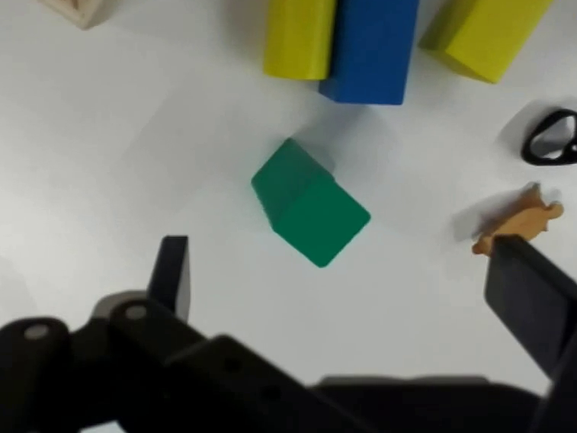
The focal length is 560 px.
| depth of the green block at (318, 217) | 216 mm |
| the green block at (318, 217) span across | 30 mm |
